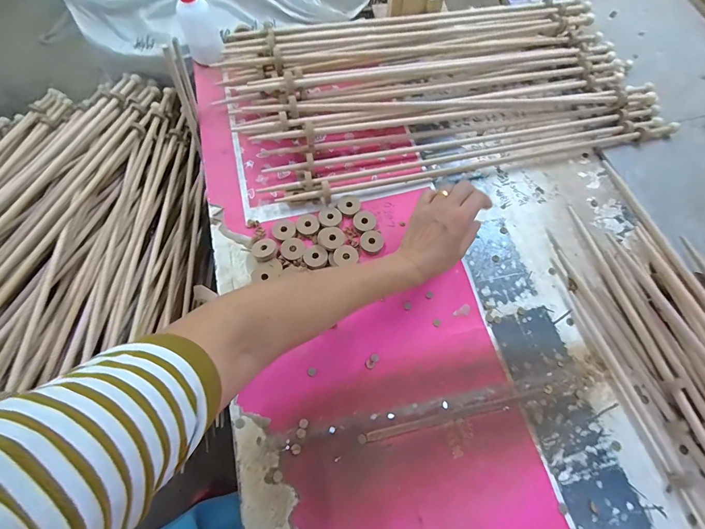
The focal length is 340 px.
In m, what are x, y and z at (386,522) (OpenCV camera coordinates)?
(0.038, 0.285, 0.374)

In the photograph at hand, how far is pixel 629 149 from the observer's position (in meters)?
0.582

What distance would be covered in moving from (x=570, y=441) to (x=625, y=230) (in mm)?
339

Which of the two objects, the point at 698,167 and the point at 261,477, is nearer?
the point at 261,477

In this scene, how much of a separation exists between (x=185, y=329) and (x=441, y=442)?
32.4 centimetres

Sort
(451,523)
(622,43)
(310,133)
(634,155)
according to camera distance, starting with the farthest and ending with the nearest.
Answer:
(622,43), (634,155), (310,133), (451,523)

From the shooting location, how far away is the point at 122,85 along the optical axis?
654mm

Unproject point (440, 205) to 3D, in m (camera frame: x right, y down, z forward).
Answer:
(0.113, -0.075, 0.433)

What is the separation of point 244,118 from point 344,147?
189 millimetres

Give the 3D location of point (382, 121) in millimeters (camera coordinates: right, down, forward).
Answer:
(52, -246, 582)

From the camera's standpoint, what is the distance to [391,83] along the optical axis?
62.2cm

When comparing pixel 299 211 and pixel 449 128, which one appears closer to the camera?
pixel 299 211

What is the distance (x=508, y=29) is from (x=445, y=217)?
1.601 ft

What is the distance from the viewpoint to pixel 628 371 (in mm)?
450

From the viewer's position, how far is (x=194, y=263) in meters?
0.641

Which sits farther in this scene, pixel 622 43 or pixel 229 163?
pixel 622 43

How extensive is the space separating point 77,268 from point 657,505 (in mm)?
866

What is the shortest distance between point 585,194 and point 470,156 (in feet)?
0.648

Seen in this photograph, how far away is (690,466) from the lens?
40.0 cm

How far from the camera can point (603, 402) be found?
1.420 feet

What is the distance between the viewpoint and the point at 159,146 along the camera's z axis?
65.8 cm

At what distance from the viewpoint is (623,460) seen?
0.407m

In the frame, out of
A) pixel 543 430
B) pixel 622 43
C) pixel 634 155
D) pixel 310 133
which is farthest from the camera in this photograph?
pixel 622 43
